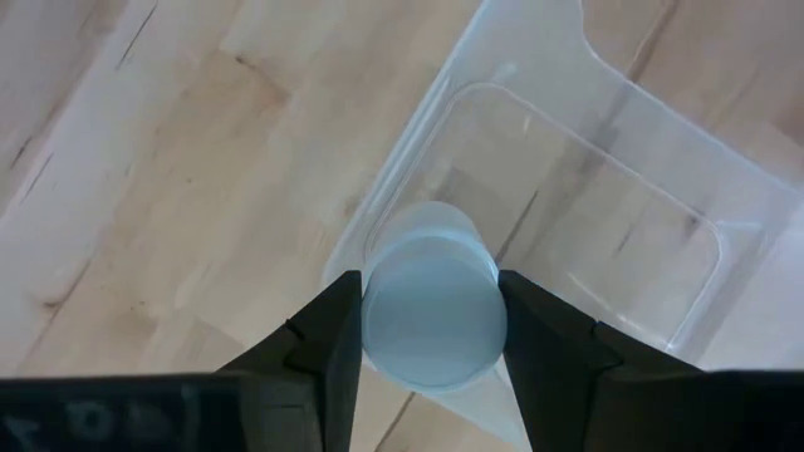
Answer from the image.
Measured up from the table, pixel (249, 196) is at 0.0 centimetres.
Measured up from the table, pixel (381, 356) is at 11.7 centimetres.
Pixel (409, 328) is 11.7 centimetres above the table.
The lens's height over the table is 21.1 centimetres.
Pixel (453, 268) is 11.9 centimetres above the table.
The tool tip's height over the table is 10.4 centimetres.
